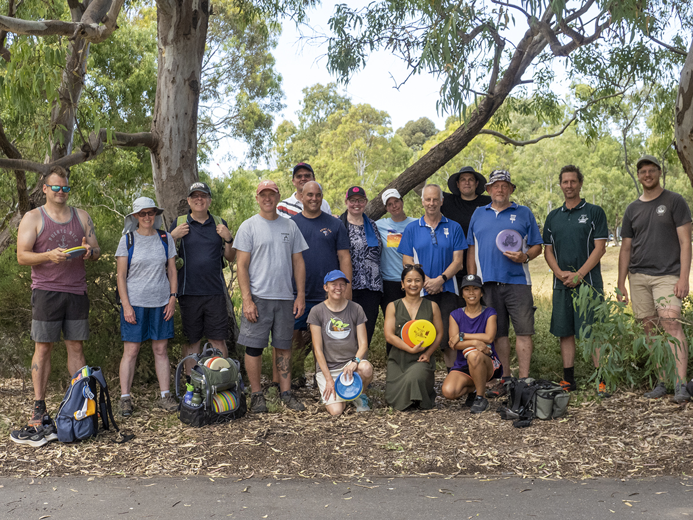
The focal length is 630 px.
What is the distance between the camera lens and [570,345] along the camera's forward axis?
6.30 m

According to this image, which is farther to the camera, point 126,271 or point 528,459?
point 126,271

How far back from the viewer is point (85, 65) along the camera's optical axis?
7.71 m

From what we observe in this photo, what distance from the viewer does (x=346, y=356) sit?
5871mm

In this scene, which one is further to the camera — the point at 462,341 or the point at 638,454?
the point at 462,341

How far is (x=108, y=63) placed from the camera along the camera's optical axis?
17375mm

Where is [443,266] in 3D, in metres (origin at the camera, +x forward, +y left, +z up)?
(6.27, -0.96, -0.07)

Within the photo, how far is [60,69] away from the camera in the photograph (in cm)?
546

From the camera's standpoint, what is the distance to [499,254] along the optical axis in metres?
6.14

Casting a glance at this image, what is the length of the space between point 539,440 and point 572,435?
0.30m

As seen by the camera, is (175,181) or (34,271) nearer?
(34,271)

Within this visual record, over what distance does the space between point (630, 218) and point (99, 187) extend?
7.86 meters

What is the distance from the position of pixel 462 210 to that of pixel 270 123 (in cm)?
2353

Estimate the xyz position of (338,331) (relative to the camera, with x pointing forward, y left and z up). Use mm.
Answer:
(5836, 72, -665)

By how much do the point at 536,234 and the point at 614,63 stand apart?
4145 mm

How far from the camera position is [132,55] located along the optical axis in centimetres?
1773

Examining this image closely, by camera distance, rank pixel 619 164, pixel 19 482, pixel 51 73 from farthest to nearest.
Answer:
pixel 619 164 > pixel 51 73 > pixel 19 482

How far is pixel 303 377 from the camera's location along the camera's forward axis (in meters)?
6.92

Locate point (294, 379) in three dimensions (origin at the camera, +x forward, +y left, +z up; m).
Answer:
(6.84, 0.57, -1.29)

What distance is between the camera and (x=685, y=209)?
5.73 m

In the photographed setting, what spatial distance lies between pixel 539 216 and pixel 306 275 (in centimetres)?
3052

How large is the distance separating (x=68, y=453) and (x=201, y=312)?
1.73 m

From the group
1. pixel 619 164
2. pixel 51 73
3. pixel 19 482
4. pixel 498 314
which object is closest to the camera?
pixel 19 482
